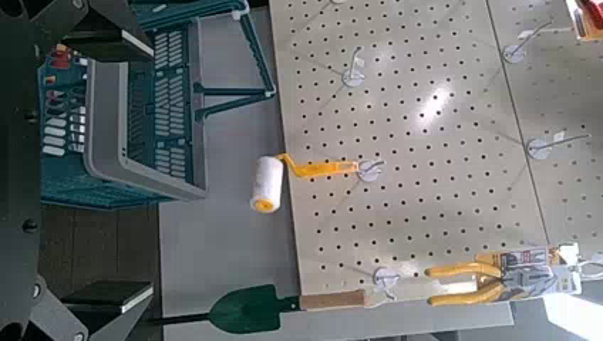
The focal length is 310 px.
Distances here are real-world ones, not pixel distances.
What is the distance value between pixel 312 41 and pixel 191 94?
250mm

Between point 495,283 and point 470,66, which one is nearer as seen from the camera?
point 495,283

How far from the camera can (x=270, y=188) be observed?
0.44 m

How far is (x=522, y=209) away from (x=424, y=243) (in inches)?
6.60

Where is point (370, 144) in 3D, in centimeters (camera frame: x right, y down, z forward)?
(11.6, -4.9, 52.8)

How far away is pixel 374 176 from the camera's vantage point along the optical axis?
51.5 cm

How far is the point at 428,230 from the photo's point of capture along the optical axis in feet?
1.63

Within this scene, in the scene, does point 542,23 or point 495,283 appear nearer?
point 495,283

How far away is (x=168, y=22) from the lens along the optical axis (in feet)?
0.94

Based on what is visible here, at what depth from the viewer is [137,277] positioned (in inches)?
19.76

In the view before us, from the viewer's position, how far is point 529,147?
505mm

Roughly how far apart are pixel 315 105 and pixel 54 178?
1.278 feet

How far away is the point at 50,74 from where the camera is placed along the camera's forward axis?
0.29 m

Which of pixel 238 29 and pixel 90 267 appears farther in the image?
pixel 238 29

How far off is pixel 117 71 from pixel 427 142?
45.3cm

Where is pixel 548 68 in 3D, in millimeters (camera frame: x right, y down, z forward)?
(422, -179, 524)

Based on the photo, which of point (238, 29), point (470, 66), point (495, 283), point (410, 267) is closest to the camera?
point (495, 283)

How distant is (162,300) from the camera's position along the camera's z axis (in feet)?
1.80

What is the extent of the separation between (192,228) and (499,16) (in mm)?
679

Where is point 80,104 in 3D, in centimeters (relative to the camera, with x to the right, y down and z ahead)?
(-19.9, -6.1, 27.2)

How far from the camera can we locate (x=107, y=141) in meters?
0.25

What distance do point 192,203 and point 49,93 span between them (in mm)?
323

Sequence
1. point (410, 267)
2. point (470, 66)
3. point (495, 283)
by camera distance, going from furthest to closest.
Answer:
point (470, 66) → point (410, 267) → point (495, 283)
